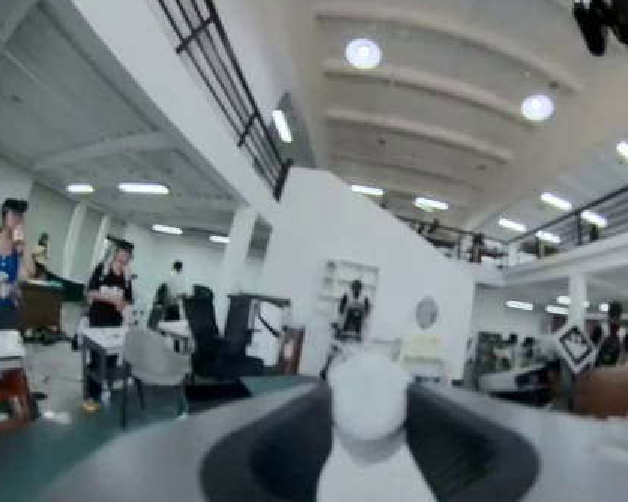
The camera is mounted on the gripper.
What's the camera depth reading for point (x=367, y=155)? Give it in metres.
About 7.03 metres.
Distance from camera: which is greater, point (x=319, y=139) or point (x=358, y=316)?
Looks like point (x=319, y=139).
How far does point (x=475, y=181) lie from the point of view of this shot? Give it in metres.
It's about 6.22 metres away.
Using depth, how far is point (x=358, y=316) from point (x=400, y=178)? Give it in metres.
Just about 6.43 metres.
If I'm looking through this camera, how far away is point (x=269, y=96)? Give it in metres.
About 3.71 metres.
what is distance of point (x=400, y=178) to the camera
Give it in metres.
I'd estimate 7.58 metres.
